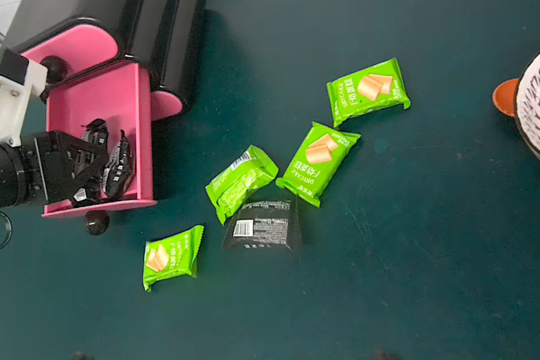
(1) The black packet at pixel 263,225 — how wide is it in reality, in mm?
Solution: 42 millimetres
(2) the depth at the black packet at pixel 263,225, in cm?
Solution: 37 centimetres
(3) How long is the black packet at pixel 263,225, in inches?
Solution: 3 inches
